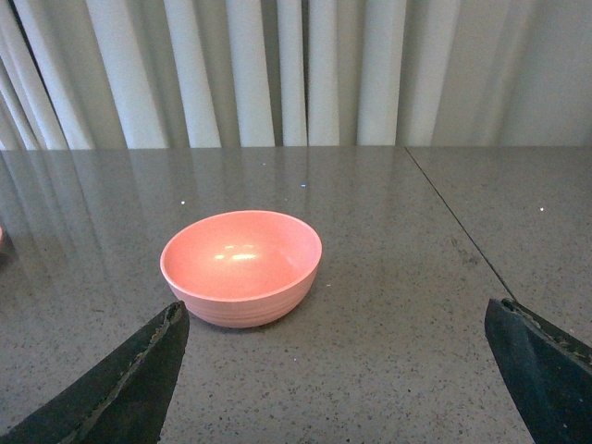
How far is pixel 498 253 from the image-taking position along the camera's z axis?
388 mm

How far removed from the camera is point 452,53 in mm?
632

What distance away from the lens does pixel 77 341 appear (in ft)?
0.947

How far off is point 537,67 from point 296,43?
1.422 ft

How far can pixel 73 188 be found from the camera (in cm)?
56.0

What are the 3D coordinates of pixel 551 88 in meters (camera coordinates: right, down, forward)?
(0.468, -0.253, 0.668)

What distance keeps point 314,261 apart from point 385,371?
0.095 m

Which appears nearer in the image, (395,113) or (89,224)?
(89,224)

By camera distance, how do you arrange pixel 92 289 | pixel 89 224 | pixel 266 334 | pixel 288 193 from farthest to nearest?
pixel 288 193 → pixel 89 224 → pixel 92 289 → pixel 266 334

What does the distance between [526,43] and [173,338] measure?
0.780 meters

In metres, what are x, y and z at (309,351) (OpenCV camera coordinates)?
(0.010, 0.094, 0.279)

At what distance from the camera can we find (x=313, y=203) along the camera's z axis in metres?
0.499

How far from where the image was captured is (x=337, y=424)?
228mm

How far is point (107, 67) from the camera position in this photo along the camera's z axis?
618 millimetres

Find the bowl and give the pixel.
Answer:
[241, 266]

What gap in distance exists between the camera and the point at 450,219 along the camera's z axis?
17.87 inches

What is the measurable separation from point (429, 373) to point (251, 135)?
53.8cm

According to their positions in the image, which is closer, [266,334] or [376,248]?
[266,334]

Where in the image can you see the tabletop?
(459, 230)
